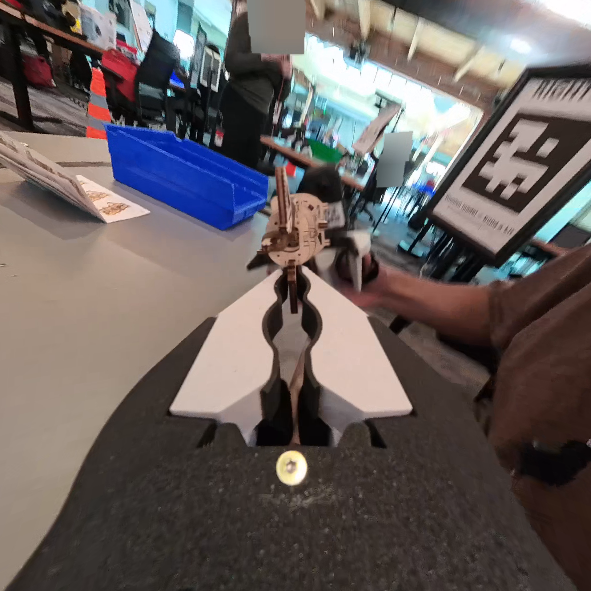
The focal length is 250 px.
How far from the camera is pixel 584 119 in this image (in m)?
0.38

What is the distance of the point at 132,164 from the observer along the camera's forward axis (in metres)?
0.51

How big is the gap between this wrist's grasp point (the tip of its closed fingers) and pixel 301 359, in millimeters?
210

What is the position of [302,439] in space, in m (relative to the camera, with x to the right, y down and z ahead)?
(0.007, 0.145, 0.250)

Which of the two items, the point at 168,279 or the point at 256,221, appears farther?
the point at 256,221

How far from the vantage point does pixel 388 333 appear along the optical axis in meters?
0.09

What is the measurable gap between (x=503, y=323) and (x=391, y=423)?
0.38 metres

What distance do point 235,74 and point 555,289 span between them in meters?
2.03

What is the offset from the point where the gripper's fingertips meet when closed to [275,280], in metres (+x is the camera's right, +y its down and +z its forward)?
(-0.010, 0.007, -0.033)

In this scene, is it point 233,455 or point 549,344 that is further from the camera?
point 549,344

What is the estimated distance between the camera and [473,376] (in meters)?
1.68

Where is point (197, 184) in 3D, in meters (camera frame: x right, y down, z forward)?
(-0.195, -0.220, 0.492)

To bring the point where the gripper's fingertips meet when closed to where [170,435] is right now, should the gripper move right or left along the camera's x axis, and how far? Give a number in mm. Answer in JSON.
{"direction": "left", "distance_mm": 30}

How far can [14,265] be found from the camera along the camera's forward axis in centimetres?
27.6

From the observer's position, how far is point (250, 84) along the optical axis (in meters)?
1.60

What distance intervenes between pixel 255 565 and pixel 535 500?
0.32m

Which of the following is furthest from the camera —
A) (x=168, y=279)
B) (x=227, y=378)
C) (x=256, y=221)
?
(x=256, y=221)

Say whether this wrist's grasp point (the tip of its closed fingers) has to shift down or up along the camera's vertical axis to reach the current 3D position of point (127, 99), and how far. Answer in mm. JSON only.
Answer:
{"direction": "up", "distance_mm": 1676}

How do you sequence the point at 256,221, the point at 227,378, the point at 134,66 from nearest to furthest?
the point at 227,378 < the point at 256,221 < the point at 134,66

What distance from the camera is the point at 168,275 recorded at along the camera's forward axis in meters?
0.36

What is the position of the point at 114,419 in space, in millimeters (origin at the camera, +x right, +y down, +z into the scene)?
(-46, 32, 63)

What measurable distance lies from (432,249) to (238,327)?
4027mm

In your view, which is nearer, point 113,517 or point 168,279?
point 113,517

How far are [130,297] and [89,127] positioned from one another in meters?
1.86

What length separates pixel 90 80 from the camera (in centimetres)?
364.8

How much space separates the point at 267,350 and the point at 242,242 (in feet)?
1.58

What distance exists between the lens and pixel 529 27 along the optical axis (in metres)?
2.80
